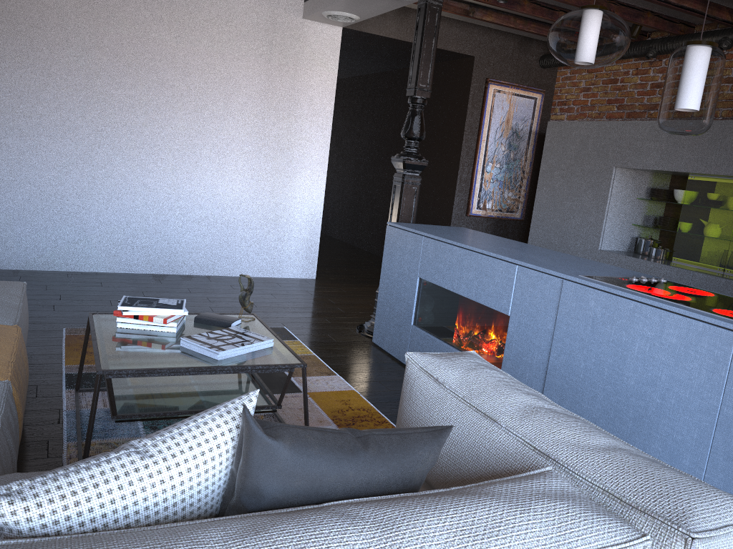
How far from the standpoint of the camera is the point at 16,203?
16.8ft

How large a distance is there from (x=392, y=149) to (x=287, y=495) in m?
7.40

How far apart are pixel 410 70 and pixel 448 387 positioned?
3108 mm

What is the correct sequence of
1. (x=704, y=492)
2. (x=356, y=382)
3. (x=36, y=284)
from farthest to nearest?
1. (x=36, y=284)
2. (x=356, y=382)
3. (x=704, y=492)

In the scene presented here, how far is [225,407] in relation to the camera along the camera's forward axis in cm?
116

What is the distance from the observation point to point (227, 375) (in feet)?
9.35

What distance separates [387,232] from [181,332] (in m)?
1.82

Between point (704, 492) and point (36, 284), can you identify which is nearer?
point (704, 492)

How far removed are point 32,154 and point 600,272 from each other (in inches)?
175

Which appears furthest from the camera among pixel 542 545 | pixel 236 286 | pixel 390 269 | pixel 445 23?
pixel 445 23

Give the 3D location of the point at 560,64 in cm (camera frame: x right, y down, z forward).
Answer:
(205, -226, 669)

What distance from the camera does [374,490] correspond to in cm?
117

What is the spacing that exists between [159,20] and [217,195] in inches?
60.1

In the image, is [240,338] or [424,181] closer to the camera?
[240,338]

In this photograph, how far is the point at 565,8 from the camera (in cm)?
554

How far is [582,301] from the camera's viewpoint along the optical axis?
261 cm

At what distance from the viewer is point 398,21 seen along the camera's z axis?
6.16 m

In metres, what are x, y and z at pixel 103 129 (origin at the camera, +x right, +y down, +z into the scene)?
(-2.18, -1.24, 5.27)

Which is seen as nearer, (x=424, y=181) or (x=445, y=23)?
(x=445, y=23)

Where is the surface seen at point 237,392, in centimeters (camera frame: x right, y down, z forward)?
(-54, 48, 267)

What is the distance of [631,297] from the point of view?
7.84ft

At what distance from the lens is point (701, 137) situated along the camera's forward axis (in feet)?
15.4

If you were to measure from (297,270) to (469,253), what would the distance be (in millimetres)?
3181
